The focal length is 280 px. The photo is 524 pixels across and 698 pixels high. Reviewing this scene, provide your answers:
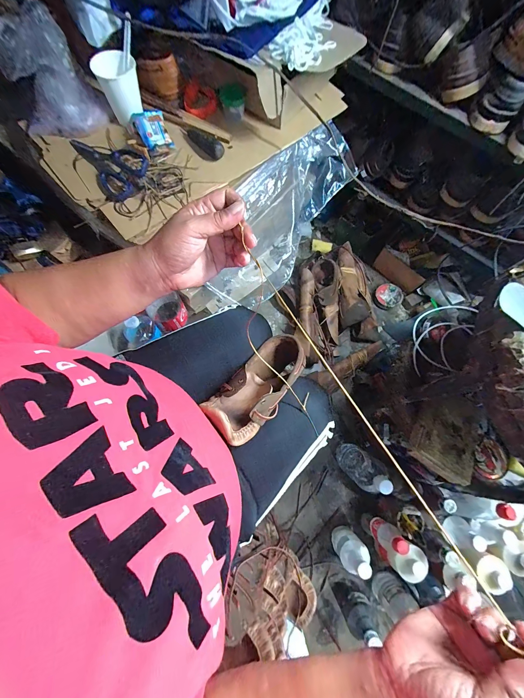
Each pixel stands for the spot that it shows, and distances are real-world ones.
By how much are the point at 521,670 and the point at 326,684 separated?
14.6cm

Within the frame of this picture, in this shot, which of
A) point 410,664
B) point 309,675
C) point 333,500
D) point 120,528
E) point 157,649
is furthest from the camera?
point 333,500

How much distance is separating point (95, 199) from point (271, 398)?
1.523 ft

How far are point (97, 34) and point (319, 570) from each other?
127.7 cm

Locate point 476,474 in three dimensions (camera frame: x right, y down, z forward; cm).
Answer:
(41.7, 24.4, 54.3)

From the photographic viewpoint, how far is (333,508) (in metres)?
0.783

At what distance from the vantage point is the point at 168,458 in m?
0.256

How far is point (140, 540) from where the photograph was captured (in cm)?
19.7

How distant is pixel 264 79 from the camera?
45.9 centimetres

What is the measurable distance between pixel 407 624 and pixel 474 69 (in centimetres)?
80.9

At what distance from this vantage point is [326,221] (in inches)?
41.66

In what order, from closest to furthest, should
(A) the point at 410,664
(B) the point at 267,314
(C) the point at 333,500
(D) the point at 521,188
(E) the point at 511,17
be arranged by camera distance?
(A) the point at 410,664, (E) the point at 511,17, (D) the point at 521,188, (C) the point at 333,500, (B) the point at 267,314

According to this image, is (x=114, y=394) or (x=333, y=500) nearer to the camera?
(x=114, y=394)

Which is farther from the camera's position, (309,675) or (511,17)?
(511,17)

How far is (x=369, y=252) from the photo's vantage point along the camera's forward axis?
94.1 centimetres

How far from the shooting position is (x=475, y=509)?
67.1 centimetres

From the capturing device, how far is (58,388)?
0.214 metres

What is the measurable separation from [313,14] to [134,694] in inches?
34.95

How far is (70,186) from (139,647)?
65.2cm

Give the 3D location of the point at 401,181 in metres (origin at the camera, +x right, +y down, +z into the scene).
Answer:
(0.371, -0.447, 0.744)

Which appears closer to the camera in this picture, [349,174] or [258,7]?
[258,7]

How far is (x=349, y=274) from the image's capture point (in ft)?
3.017

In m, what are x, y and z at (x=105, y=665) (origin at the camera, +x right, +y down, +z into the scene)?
(-0.083, 0.168, 0.148)
